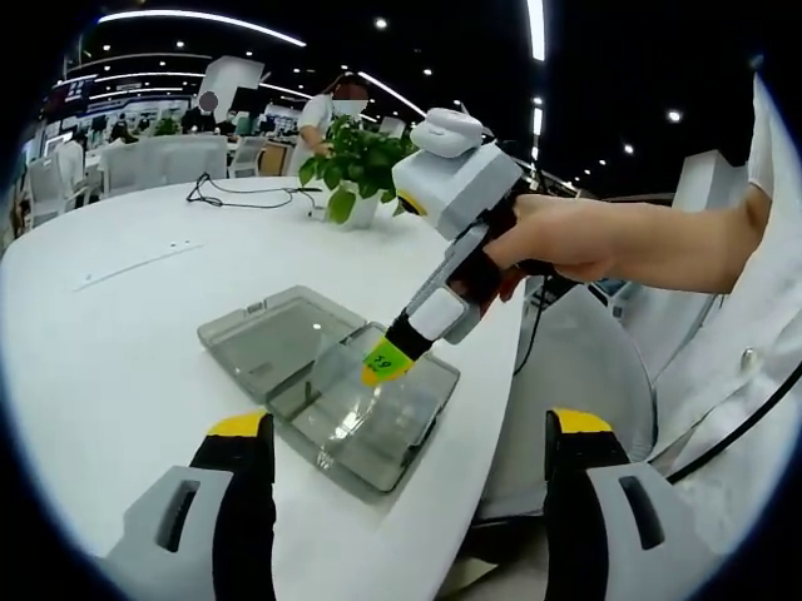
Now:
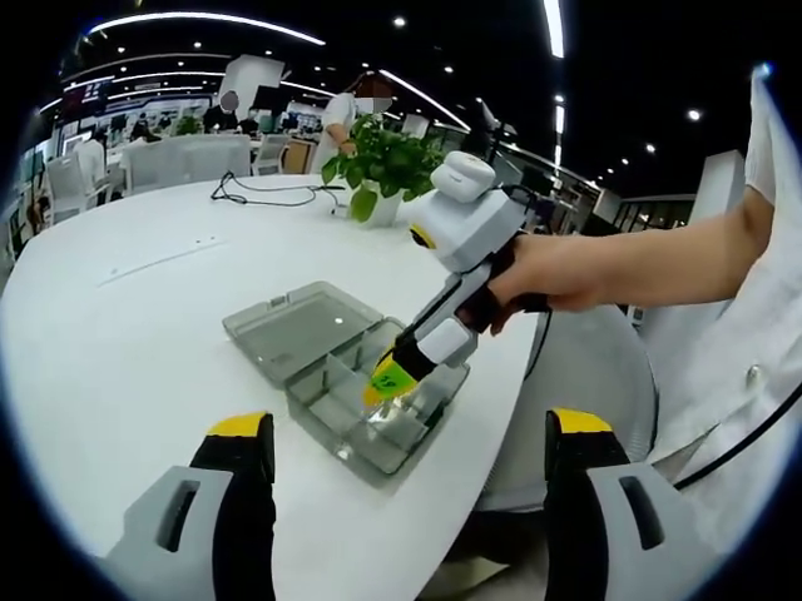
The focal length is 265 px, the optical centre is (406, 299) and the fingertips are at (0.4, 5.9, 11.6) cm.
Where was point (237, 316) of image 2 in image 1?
[212, 324]
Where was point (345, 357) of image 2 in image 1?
[328, 365]
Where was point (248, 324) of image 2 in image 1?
[224, 333]
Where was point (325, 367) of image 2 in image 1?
[308, 377]
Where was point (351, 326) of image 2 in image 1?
[333, 332]
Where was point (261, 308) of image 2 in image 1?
[237, 316]
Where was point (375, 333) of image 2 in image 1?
[358, 339]
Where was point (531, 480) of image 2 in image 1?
[528, 486]
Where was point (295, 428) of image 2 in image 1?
[278, 444]
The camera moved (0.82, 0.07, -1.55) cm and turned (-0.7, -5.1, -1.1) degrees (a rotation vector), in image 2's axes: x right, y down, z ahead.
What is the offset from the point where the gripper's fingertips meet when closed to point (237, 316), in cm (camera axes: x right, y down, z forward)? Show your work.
Match in image 1: (212, 324)
Lens distortion: too large to triangulate
Depth by eye: about 25.3 cm
Right of the camera: about -19.0 cm
Down from the camera: about 1.9 cm
From the fingertips = (right, down, depth) - fingertips = (-19.0, 1.9, 25.3) - (0.4, 5.9, 11.6) = (-19.4, -4.0, 13.7) cm
Between the fingers? no
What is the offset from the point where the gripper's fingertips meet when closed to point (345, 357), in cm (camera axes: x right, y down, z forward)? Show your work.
Match in image 1: (328, 365)
Lens distortion: small
With the camera's turn undone = (328, 365) rotated by (0.7, 5.1, 1.1) degrees = (352, 359)
Disparity in x = 352 - 345 = 7 px, too small to triangulate
Depth by eye: about 26.8 cm
Right of the camera: about -6.4 cm
Down from the camera: about 6.1 cm
From the fingertips = (right, down, depth) - fingertips = (-6.4, 6.1, 26.8) - (0.4, 5.9, 11.6) = (-6.8, 0.2, 15.2) cm
Between the fingers? no
